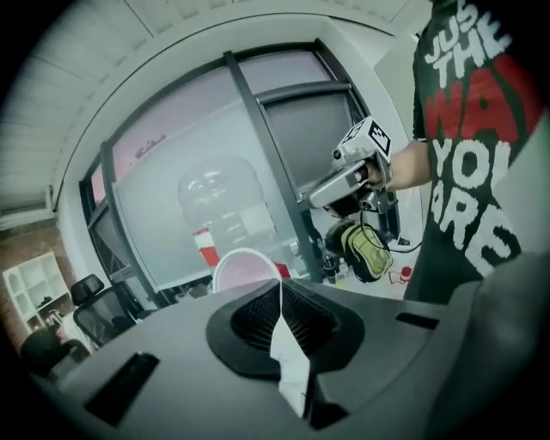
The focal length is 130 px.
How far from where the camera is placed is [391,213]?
982mm

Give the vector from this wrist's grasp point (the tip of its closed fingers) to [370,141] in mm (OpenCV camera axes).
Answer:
(133, -168, 43)

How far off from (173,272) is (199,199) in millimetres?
1261

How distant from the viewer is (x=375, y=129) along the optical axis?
0.157 m

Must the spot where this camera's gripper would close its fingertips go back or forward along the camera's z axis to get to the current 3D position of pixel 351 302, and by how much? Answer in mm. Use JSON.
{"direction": "back", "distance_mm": 52}

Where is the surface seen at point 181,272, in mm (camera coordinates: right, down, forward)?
(-911, 535, 1023)

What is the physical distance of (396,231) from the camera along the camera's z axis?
963 millimetres

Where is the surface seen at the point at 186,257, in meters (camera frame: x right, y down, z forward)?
(-0.815, 0.362, 0.999)

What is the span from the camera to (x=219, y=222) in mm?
286

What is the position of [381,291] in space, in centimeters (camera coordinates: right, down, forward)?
(73.0, 52.3, 68.6)

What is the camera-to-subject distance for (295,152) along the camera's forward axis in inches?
37.69

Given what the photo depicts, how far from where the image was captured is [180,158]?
2.778ft

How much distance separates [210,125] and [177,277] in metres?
1.410

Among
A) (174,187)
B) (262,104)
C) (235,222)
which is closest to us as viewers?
(235,222)

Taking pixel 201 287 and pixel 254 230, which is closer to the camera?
pixel 254 230

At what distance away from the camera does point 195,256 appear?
3.288 feet

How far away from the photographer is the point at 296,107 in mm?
833

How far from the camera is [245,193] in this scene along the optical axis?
32.4cm

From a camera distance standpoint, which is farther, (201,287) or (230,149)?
(201,287)

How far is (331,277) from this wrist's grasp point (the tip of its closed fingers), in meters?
0.960

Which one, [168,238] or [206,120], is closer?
[206,120]

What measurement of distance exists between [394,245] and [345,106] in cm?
132.7

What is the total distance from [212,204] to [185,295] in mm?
1484

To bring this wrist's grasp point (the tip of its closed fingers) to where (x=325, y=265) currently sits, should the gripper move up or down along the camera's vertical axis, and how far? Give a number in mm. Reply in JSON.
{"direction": "down", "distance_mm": 311}

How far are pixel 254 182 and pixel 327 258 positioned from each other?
793 millimetres

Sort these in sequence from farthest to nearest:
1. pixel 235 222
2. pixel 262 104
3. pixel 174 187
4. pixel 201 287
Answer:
pixel 201 287 > pixel 174 187 > pixel 262 104 > pixel 235 222

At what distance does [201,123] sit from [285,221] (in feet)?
3.400
